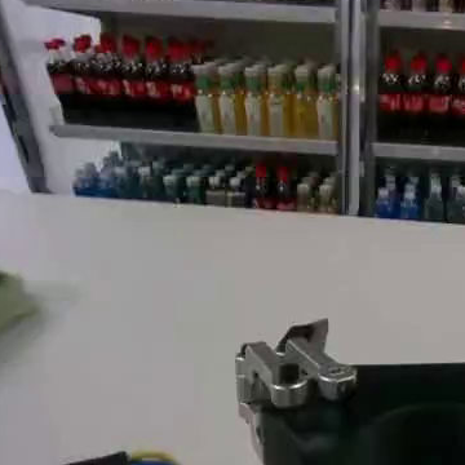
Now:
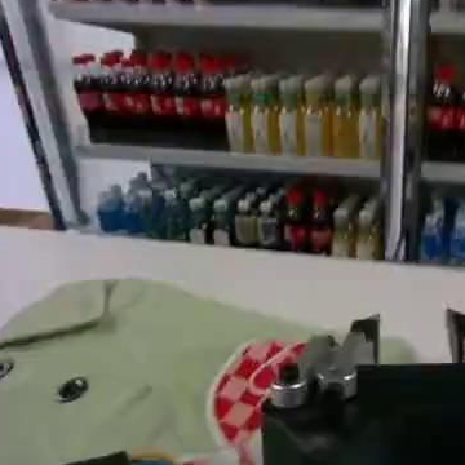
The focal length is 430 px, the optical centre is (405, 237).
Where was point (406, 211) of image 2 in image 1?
[361, 184]
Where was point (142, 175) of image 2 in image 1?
[114, 153]
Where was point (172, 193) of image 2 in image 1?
[146, 170]
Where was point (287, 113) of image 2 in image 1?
[252, 96]
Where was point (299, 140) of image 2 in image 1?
[263, 121]
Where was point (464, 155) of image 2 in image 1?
[410, 135]
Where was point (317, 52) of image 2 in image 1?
[278, 39]
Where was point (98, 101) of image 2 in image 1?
[72, 84]
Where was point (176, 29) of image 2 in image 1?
[141, 14]
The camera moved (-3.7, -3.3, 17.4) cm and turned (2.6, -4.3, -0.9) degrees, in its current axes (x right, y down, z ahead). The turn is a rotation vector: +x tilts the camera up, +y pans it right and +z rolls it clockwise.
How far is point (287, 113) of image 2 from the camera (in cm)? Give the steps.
Same point in image 1: (252, 96)
Lens distortion: small
Corrected for the turn = (252, 96) rotated by (-2.6, 4.3, 0.9) degrees = (291, 118)
Parallax in y = 118 − 113 = 5 px, too small to triangulate
Depth ≈ 113.1 cm
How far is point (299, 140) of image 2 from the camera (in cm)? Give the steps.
Same point in image 1: (263, 121)
Lens distortion: small
Corrected for the turn = (263, 121) rotated by (-2.6, 4.3, 0.9) degrees = (301, 142)
Parallax in x = 301 − 299 = 2 px, too small to triangulate
Depth ≈ 115.3 cm
